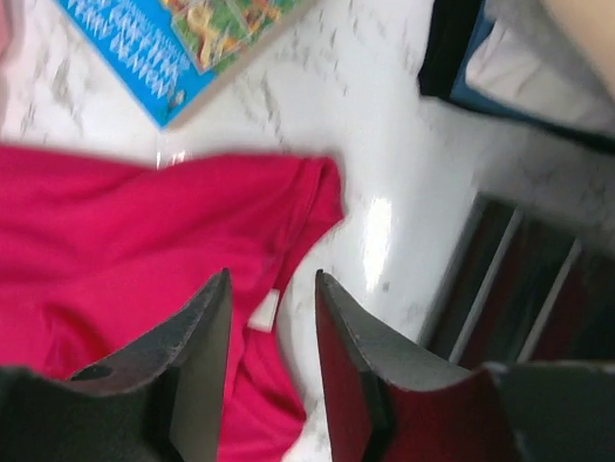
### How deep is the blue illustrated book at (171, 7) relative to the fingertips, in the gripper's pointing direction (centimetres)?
About 20.2 cm

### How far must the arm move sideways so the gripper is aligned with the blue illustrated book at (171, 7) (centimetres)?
6.2 cm to the left

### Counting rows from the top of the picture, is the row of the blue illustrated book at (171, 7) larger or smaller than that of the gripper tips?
Smaller

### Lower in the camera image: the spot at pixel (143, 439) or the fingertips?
The spot at pixel (143, 439)

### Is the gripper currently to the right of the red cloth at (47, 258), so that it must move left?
Yes

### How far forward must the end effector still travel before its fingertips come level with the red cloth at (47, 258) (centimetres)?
About 12.3 cm

